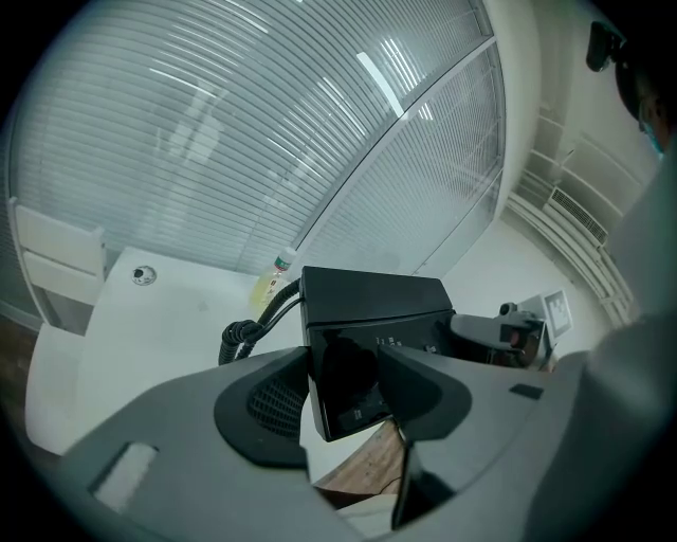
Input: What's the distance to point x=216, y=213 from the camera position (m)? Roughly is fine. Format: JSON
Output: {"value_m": 0.37}
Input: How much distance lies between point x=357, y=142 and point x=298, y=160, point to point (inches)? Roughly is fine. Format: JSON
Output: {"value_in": 8}
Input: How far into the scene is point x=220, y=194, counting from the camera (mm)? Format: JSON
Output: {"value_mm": 346}
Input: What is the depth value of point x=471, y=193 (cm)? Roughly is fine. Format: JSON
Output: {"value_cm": 95}
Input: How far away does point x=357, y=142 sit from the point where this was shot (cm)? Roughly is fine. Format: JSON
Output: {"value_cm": 42}
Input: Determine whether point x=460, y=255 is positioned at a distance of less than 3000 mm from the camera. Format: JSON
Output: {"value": true}
